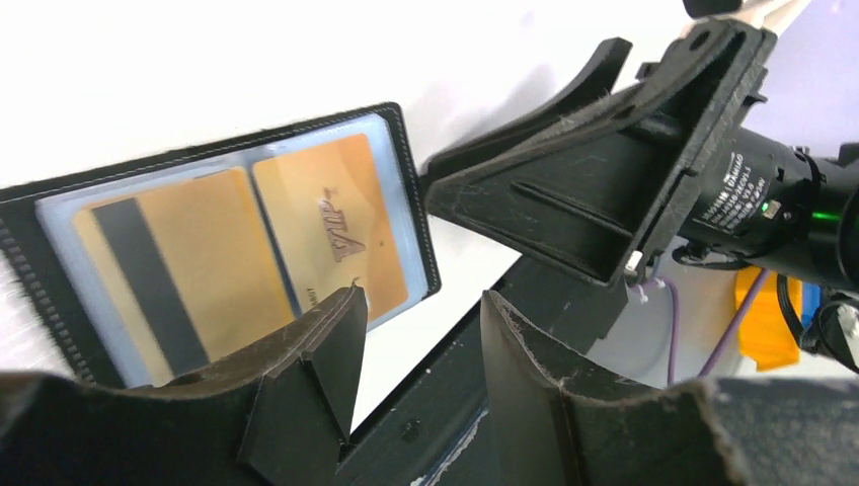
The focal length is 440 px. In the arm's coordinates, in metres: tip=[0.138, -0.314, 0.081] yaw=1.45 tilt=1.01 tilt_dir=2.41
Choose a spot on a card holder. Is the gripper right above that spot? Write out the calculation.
Card holder: pixel (174, 248)
Where the gripper would land: (327, 271)
Gap right in the image ≈ -0.060 m
Gap up in the image ≈ 0.015 m
Image right, in the arm's axes = (cos(yaw), sin(yaw)) = (cos(1.45), sin(1.45)) = (0.121, 0.993)
Image up, in the arm's axes = (-sin(yaw), cos(yaw)) = (-0.993, 0.121)
Move = gap right * image right + gap up * image up = -0.060 * (0.121, 0.993) + 0.015 * (-0.993, 0.121) = (-0.022, -0.058) m
Goal = tip + move = (0.138, -0.314) + (-0.022, -0.058) = (0.116, -0.372) m
Length of the move = sqrt((-0.022)^2 + (-0.058)^2) = 0.062 m
Lined up (within 0.02 m)? 0.062 >= 0.02, so no
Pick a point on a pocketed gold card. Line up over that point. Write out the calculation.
Pocketed gold card: pixel (317, 182)
Where the gripper would land: (327, 271)
Gap right in the image ≈ -0.004 m
Gap up in the image ≈ 0.039 m
Image right, in the arm's axes = (cos(yaw), sin(yaw)) = (cos(1.45), sin(1.45)) = (0.121, 0.993)
Image up, in the arm's axes = (-sin(yaw), cos(yaw)) = (-0.993, 0.121)
Move = gap right * image right + gap up * image up = -0.004 * (0.121, 0.993) + 0.039 * (-0.993, 0.121) = (-0.039, 0.001) m
Goal = tip + move = (0.138, -0.314) + (-0.039, 0.001) = (0.099, -0.313) m
Length of the move = sqrt((-0.039)^2 + 0.001^2) = 0.039 m
Lined up already (within 0.02 m)? 0.039 >= 0.02, so no
